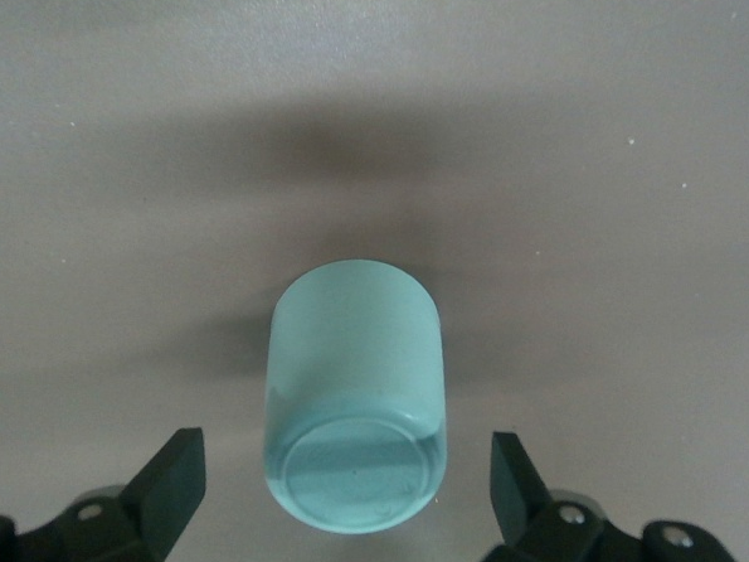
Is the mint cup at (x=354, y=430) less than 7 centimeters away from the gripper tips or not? yes
